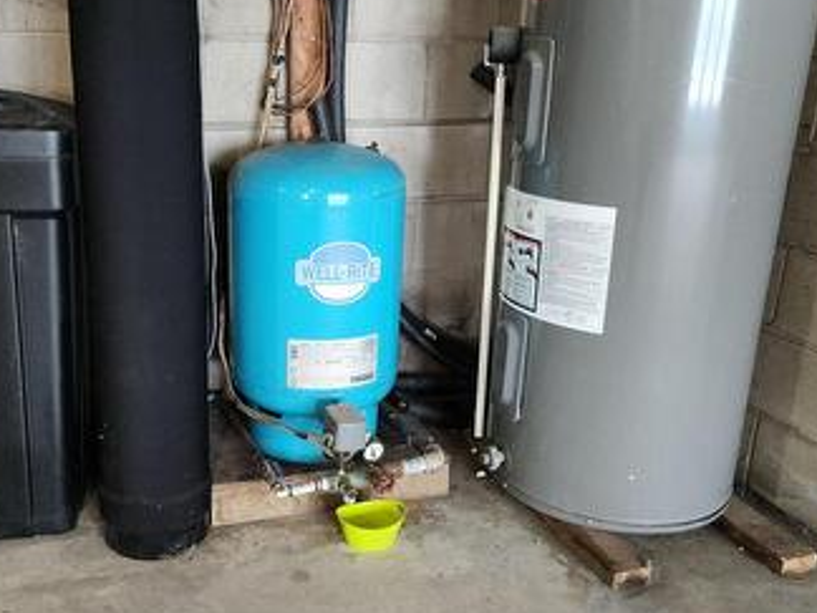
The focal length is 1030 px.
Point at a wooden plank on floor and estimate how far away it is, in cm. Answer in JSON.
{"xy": [603, 553], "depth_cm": 198.3}
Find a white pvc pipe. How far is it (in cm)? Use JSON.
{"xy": [487, 261], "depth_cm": 216.3}
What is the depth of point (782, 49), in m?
1.790
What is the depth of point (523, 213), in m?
2.005
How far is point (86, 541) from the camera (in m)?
2.077
